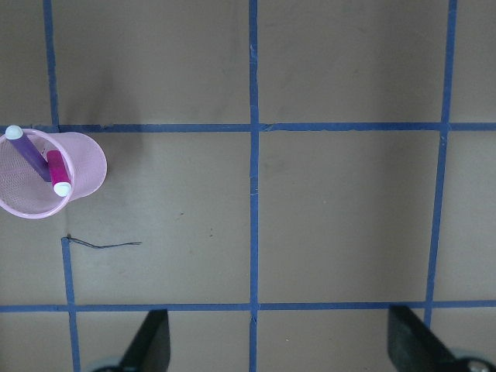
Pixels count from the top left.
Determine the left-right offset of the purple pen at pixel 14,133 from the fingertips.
My estimate is 232 millimetres to the left.

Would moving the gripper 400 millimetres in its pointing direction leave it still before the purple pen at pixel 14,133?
Nope

